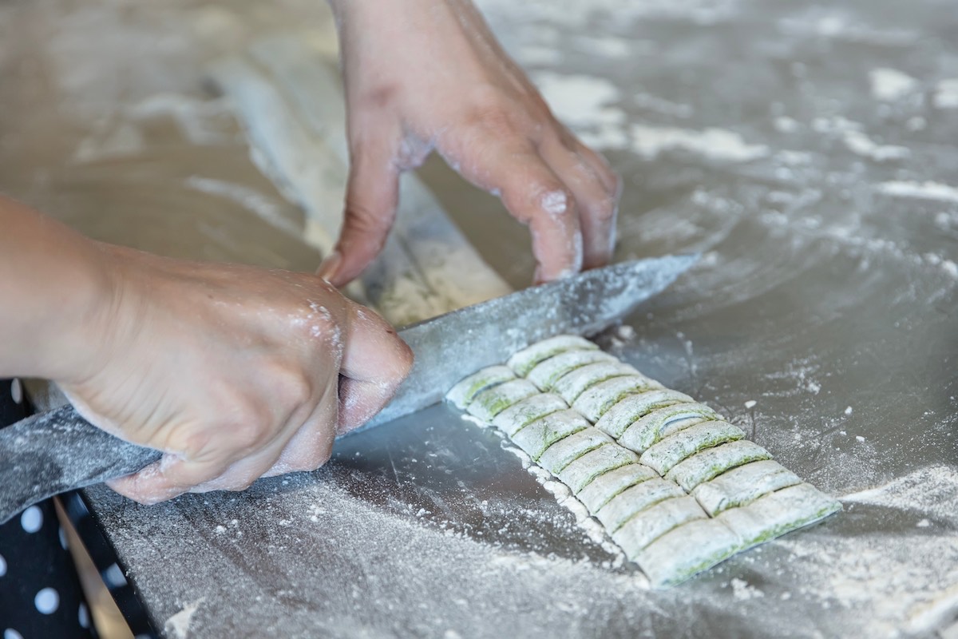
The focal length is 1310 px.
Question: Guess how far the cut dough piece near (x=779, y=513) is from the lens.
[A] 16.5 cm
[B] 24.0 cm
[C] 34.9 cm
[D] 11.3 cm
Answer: [C]

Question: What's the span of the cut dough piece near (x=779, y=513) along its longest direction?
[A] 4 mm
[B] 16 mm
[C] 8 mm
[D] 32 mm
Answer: [D]

